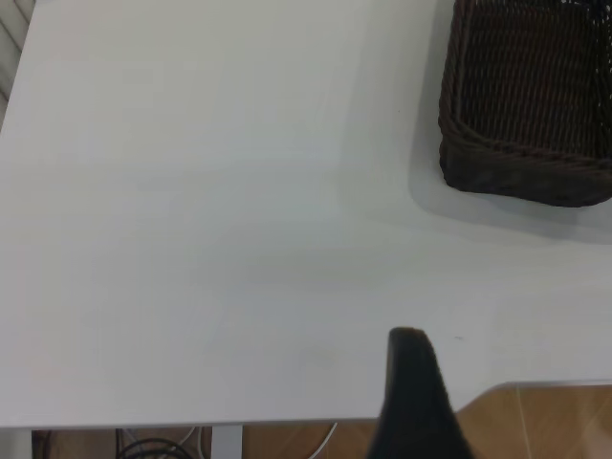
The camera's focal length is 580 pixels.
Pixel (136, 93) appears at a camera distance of 23.1 inches.
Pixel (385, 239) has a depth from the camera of 20.4 inches.
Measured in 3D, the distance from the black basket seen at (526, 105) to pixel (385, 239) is 7.4 inches.
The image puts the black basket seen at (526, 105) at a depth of 21.9 inches.
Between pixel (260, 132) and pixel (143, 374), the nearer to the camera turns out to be pixel (143, 374).
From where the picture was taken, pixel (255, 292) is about 19.6 inches away.
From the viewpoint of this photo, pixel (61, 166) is 21.7 inches away.
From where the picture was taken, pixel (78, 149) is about 22.1 inches away.
